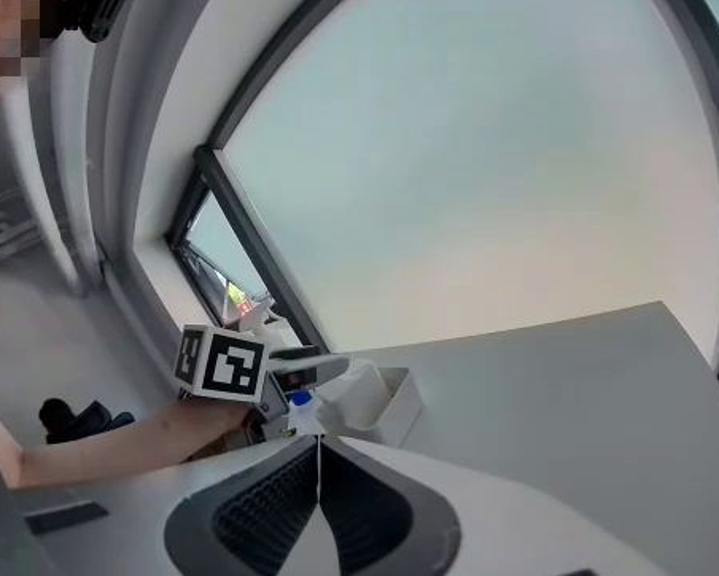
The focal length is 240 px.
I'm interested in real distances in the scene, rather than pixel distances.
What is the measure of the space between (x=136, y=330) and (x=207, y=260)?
1077 mm

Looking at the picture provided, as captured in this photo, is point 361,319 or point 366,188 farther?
point 361,319

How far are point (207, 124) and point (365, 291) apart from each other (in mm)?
1000

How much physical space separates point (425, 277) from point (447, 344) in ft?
1.280

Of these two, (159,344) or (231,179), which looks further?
(159,344)

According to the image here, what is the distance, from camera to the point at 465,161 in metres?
0.638

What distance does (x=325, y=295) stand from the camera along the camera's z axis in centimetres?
112.1

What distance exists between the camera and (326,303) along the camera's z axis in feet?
3.732

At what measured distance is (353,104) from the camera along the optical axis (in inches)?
27.47

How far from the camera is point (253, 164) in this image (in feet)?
3.218

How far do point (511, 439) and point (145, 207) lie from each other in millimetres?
1700

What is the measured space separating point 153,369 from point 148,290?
3.433 feet

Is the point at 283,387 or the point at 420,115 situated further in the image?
the point at 420,115

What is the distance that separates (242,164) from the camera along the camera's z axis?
3.311 feet

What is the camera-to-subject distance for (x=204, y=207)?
1.238 metres

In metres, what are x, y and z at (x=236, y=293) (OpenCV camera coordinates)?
(-0.987, 0.026, 1.776)

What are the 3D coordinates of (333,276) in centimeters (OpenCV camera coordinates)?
(-11.3, -5.4, 104.8)

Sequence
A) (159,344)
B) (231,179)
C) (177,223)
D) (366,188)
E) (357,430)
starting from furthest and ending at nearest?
(159,344) → (177,223) → (231,179) → (366,188) → (357,430)

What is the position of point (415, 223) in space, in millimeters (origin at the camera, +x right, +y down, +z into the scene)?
(185, -210, 787)

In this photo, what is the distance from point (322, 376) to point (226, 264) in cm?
171.6

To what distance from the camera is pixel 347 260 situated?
979 millimetres

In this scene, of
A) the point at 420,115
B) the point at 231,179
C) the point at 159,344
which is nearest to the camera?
the point at 420,115

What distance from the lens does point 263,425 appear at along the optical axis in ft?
0.716
